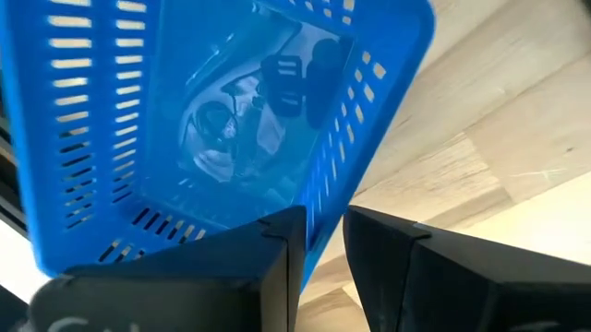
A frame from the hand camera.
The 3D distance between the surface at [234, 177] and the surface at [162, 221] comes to 0.050 m.
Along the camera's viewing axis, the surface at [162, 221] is 0.170 m out.
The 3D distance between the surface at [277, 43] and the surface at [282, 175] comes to 0.065 m.
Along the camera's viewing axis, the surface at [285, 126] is 0.148 m out.
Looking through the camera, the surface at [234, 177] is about 0.164 m away.
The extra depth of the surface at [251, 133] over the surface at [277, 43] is 0.020 m.
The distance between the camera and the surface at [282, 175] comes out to 0.159 m.
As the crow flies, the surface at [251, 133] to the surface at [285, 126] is 0.018 m.
